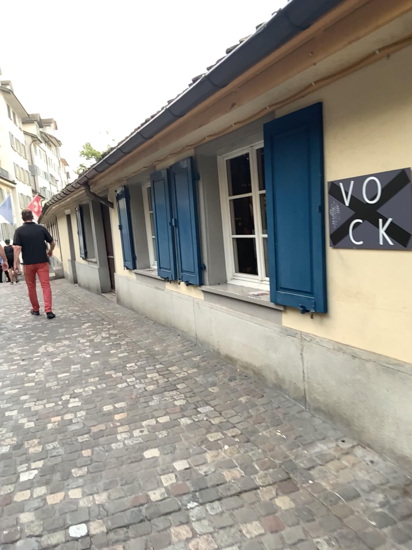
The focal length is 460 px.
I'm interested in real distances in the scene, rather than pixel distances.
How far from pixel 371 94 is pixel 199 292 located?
265 centimetres

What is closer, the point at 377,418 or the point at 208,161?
the point at 377,418

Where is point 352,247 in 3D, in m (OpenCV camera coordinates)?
(0.81, -0.15, 2.55)

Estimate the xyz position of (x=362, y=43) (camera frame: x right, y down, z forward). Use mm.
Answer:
(682, -1007, 2006)

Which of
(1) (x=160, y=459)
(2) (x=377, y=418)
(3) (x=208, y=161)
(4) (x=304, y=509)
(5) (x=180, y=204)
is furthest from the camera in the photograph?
(5) (x=180, y=204)

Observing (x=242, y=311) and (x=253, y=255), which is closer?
(x=242, y=311)

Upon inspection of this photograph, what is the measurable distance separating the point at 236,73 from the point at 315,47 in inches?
21.7

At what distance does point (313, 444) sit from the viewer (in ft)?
8.75

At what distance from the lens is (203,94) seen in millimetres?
3055

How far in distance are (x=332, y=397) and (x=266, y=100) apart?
6.22 ft

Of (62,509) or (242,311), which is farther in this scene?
(242,311)

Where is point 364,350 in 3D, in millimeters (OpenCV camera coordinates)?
(868, 422, 2520)

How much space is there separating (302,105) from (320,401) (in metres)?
1.87

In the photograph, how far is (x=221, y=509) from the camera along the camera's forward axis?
218 cm

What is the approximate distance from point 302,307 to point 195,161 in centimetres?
207

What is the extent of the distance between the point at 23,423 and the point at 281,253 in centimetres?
218

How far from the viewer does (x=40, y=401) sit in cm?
364

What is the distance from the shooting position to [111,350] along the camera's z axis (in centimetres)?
498

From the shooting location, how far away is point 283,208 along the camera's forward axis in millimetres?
3059

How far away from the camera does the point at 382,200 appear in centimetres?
228

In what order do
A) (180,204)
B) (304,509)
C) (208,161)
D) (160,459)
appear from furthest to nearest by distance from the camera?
1. (180,204)
2. (208,161)
3. (160,459)
4. (304,509)

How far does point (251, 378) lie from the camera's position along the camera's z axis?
12.3 ft

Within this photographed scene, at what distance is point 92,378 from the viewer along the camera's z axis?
13.5ft
